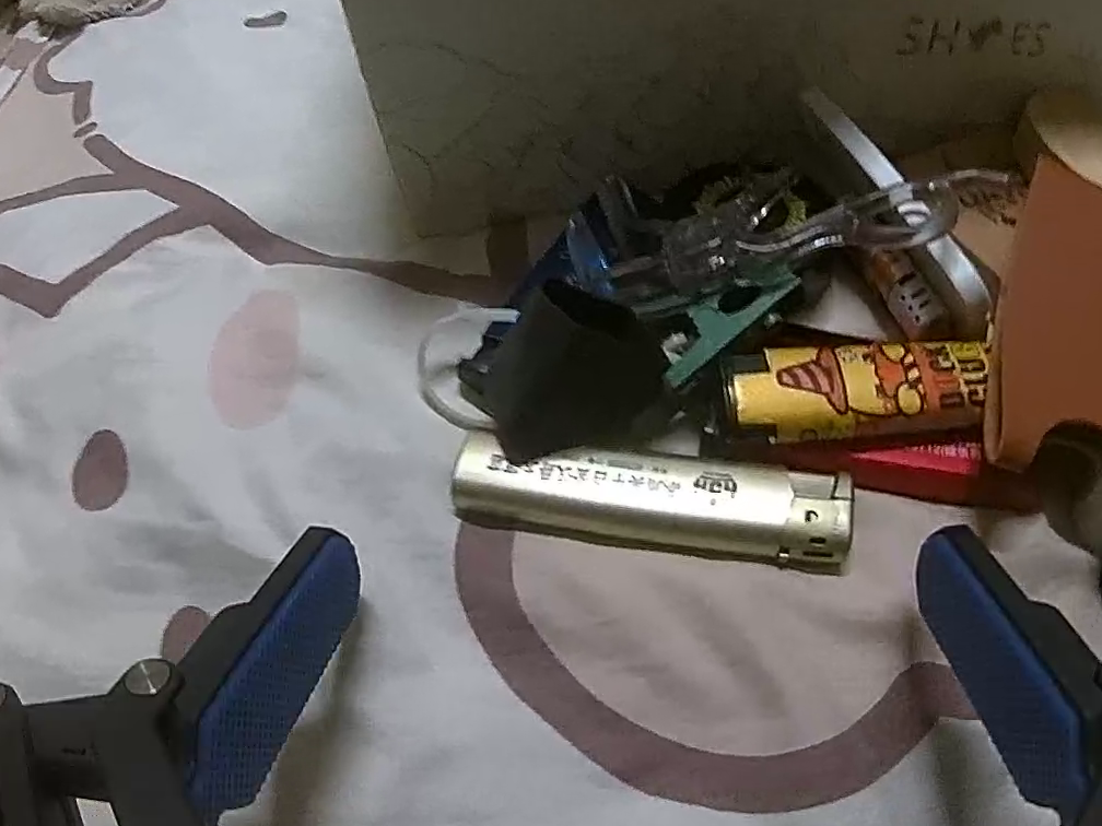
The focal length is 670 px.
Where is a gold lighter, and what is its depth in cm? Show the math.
Position in the image: (781, 517)
Edge pixels: (452, 478), (850, 524)
Size in pixels = √((850 − 452)² + (524 − 478)²) = 401 px
Actual size ≈ 8.0 cm
Distance from the camera = focal length × actual size / size in pixels = 670 × 8.0 / 401 = 13.4 cm
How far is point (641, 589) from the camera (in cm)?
12.4
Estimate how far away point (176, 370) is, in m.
0.148
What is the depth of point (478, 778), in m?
0.097
